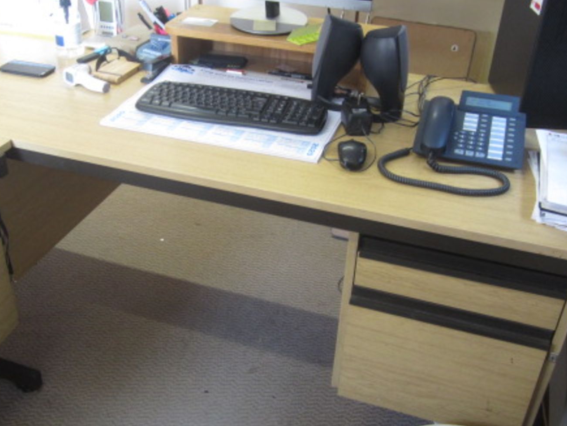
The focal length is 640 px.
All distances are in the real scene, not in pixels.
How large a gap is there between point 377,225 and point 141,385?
0.94 m

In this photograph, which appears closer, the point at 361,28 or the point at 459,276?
the point at 459,276

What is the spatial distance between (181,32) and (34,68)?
1.36 ft

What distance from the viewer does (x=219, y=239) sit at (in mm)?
2438

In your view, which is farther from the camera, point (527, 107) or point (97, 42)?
point (97, 42)

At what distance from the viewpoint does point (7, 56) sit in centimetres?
182

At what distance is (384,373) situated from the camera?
145 cm

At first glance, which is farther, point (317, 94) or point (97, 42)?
point (97, 42)

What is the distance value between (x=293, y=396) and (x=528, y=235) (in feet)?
2.95

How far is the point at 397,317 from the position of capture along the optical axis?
1359 millimetres

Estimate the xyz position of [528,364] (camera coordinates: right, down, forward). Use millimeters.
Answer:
(486, 302, 1316)

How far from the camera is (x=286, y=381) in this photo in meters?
1.86

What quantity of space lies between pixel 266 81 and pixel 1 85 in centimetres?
70

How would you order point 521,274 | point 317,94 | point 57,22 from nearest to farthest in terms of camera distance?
1. point 521,274
2. point 317,94
3. point 57,22

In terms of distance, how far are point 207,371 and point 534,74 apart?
1164 mm

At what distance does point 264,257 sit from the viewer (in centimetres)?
236

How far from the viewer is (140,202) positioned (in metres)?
2.63

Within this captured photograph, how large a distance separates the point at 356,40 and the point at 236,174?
477mm

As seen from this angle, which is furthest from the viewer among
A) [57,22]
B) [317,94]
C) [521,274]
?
[57,22]

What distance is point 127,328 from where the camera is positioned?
1.98 metres

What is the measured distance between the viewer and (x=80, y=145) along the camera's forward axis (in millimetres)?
1347

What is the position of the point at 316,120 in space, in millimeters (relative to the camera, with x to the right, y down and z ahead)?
(74, -209, 1461)

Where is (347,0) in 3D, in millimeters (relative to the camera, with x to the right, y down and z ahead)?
(160, -533, 1627)
